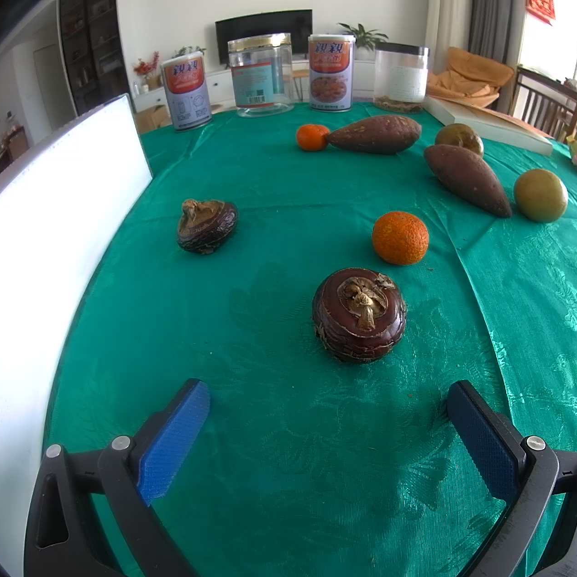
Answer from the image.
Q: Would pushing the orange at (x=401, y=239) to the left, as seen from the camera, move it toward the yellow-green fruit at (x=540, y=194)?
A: no
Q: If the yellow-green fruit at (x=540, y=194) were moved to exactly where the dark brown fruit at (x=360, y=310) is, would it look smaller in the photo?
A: no
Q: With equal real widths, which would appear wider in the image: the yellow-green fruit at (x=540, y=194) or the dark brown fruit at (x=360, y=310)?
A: the dark brown fruit
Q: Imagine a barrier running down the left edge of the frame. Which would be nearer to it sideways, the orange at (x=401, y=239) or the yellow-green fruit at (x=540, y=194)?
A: the orange
